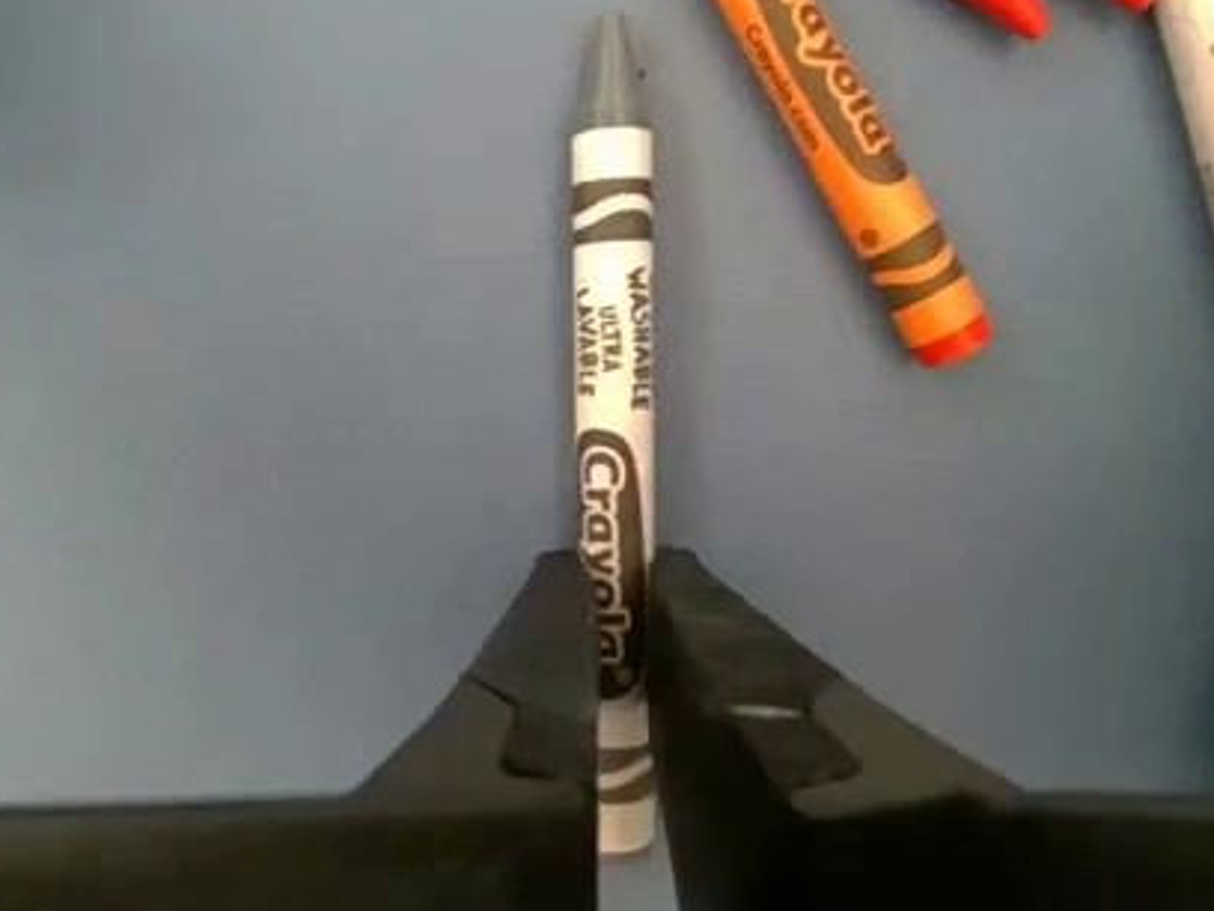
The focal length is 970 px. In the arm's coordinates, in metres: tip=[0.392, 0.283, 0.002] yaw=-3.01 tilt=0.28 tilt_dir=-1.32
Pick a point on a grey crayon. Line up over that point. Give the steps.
Grey crayon: at (608, 275)
Going straight down, the gripper lands at: (616, 611)
Offset right in the picture ≈ -0.001 m
Offset up in the picture ≈ 0.036 m
Picture right, in the arm's axes = (cos(yaw), sin(yaw)) = (cos(-3.01), sin(-3.01)) = (-0.991, -0.131)
Picture up, in the arm's axes = (-sin(yaw), cos(yaw)) = (0.131, -0.991)
Move = offset right · picture right + offset up · picture up = -0.001 · (-0.991, -0.131) + 0.036 · (0.131, -0.991) = (0.006, -0.036) m
New position = tip + move = (0.392, 0.283) + (0.006, -0.036) = (0.398, 0.247) m
Length of the move = √(0.006² + (-0.036)²) = 0.036 m
Lined up to begin with (within 0.02 m)? 0.036 ≥ 0.02, so no
